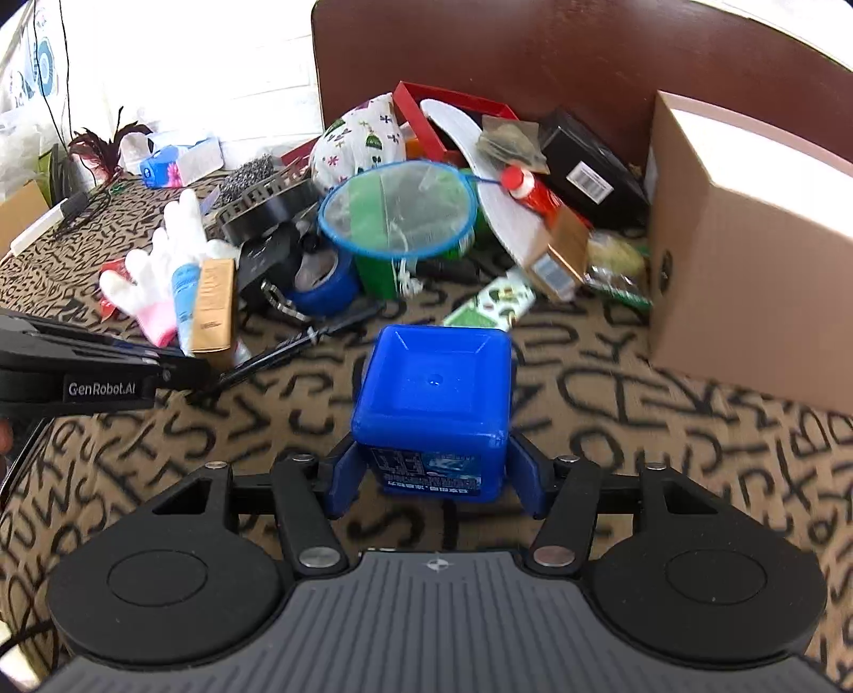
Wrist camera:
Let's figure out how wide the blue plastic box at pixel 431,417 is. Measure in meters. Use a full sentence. The blue plastic box at pixel 431,417 measures 0.048 m across.
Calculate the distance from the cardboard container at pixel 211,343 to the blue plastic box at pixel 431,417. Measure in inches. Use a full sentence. The distance separating the cardboard container at pixel 211,343 and the blue plastic box at pixel 431,417 is roughly 6.2 in.
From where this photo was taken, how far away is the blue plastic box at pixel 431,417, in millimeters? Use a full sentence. The camera sees the blue plastic box at pixel 431,417 at a depth of 118 mm.
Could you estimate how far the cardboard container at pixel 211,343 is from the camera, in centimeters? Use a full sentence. The camera sees the cardboard container at pixel 211,343 at a depth of 20.6 cm.
